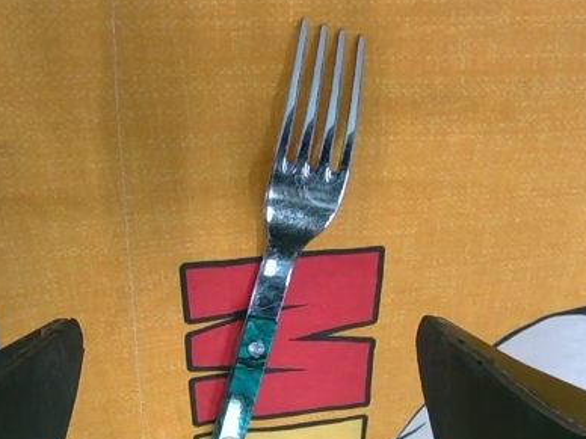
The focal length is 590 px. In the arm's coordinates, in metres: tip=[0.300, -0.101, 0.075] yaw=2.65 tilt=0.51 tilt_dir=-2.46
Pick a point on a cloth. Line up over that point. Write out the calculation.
Cloth: pixel (535, 159)
Spot straight below the gripper: (213, 248)
Offset right in the image ≈ 0.117 m
Offset up in the image ≈ 0.024 m
Image right, in the arm's axes = (cos(yaw), sin(yaw)) = (cos(2.65), sin(2.65)) = (-0.882, 0.472)
Image up, in the arm's axes = (-sin(yaw), cos(yaw)) = (-0.472, -0.882)
Move = offset right × image right + offset up × image up = 0.117 × (-0.882, 0.472) + 0.024 × (-0.472, -0.882) = (-0.115, 0.034) m
Goal = tip + move = (0.300, -0.101) + (-0.115, 0.034) = (0.185, -0.067) m
Length of the move = √((-0.115)² + 0.034²) = 0.120 m
Lined up before the move (within 0.02 m)? 0.120 ≥ 0.02, so no
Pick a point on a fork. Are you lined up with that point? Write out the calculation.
Fork: pixel (307, 181)
Spot straight below the gripper: (213, 248)
Offset right in the image ≈ 0.029 m
Offset up in the image ≈ 0.025 m
Image right, in the arm's axes = (cos(yaw), sin(yaw)) = (cos(2.65), sin(2.65)) = (-0.882, 0.472)
Image up, in the arm's axes = (-sin(yaw), cos(yaw)) = (-0.472, -0.882)
Move = offset right × image right + offset up × image up = 0.029 × (-0.882, 0.472) + 0.025 × (-0.472, -0.882) = (-0.037, -0.008) m
Goal = tip + move = (0.300, -0.101) + (-0.037, -0.008) = (0.263, -0.109) m
Length of the move = √((-0.037)² + (-0.008)²) = 0.038 m
Lined up (within 0.02 m)? 0.038 ≥ 0.02, so no
